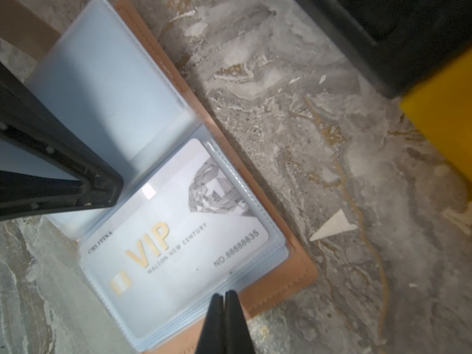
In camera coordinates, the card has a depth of 106 millimeters.
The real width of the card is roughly 55 millimeters.
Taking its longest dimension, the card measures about 88 millimeters.
